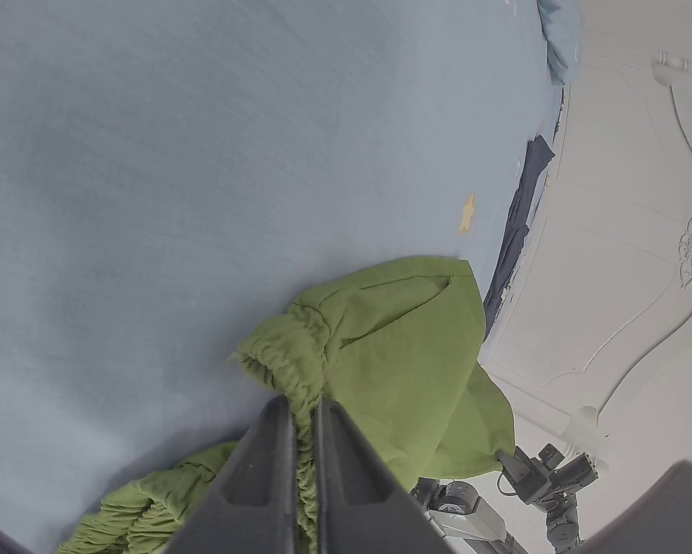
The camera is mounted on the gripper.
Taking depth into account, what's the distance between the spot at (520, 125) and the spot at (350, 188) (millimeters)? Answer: 365
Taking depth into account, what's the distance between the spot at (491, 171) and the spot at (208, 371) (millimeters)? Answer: 303
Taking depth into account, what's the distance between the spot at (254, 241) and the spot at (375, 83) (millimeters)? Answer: 80
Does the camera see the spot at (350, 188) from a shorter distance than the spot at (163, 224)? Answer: no
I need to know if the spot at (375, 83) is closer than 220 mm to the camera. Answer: yes
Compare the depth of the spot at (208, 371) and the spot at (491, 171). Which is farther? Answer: spot at (491, 171)
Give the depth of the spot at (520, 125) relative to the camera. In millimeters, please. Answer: 320
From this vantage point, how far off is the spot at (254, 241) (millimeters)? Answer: 85
